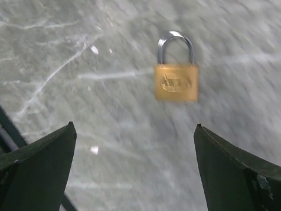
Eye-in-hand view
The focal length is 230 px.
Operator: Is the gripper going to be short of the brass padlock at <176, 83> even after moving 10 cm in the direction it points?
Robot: No
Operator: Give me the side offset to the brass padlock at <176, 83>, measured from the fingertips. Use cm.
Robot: I'd say 3.5 cm right.
